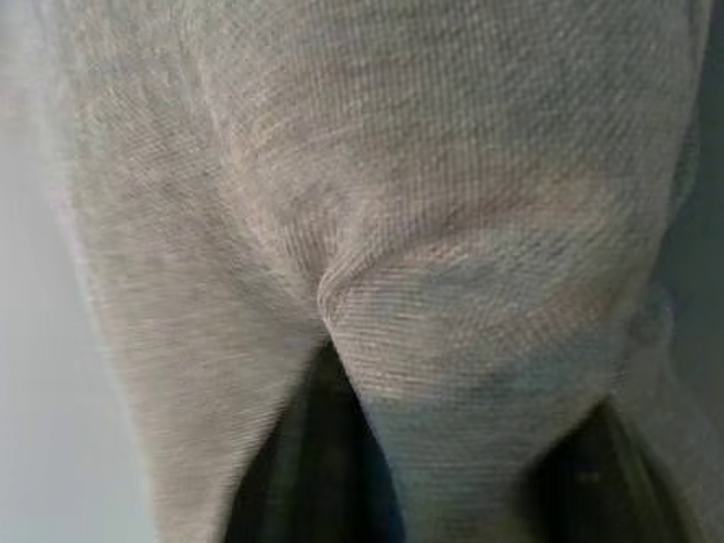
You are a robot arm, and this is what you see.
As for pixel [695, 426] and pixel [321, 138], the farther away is pixel [695, 426].
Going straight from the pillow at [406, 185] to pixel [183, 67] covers 0.04 m.
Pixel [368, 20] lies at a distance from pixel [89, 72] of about 0.06 m.
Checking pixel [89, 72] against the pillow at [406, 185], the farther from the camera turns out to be pixel [89, 72].
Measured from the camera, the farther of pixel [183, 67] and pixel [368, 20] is pixel [183, 67].
